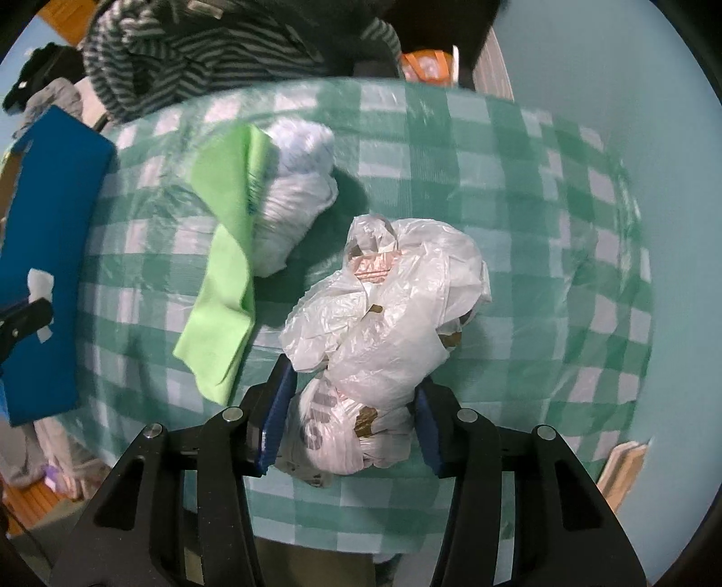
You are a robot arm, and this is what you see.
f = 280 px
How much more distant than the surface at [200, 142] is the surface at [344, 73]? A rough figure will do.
5 inches, approximately.

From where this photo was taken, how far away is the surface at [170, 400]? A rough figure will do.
About 7 inches.

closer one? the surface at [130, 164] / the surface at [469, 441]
That would be the surface at [469, 441].

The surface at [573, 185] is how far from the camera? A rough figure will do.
I'd say 7 inches.

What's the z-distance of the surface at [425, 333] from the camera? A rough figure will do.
Approximately 3 inches.

